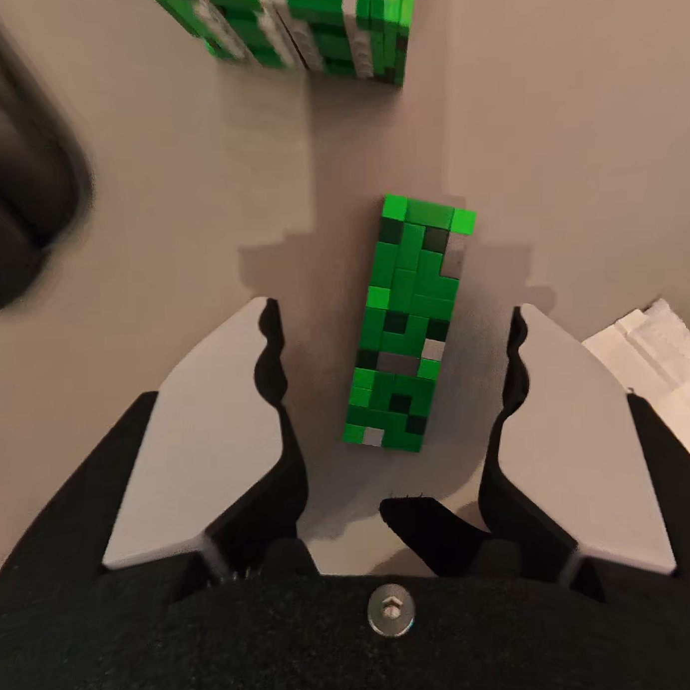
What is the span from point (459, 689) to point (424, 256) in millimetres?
119

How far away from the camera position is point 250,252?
163 mm

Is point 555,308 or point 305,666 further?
point 555,308

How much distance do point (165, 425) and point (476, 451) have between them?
13.8 cm

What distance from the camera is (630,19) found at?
12.2 cm

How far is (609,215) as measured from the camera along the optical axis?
0.142 metres

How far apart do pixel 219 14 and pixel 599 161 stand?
0.132 metres

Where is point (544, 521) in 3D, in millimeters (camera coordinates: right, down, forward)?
(32, 28, 61)

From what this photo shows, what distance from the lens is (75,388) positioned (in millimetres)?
189

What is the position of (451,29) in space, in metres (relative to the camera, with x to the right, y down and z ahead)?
(0.037, -0.108, 0.131)

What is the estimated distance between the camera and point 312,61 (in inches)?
5.04

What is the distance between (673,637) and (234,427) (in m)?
0.075

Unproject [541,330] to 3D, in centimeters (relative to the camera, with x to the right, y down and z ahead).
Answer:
(5.4, -0.4, 10.2)

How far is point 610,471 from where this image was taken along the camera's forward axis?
0.218 feet

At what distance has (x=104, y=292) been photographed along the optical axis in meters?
0.174

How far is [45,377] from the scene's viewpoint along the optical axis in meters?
0.188

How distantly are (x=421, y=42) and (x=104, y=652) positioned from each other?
0.172m

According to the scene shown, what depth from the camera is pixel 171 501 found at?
0.232 feet

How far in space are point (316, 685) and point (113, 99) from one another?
18.0cm

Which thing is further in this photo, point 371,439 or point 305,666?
point 371,439
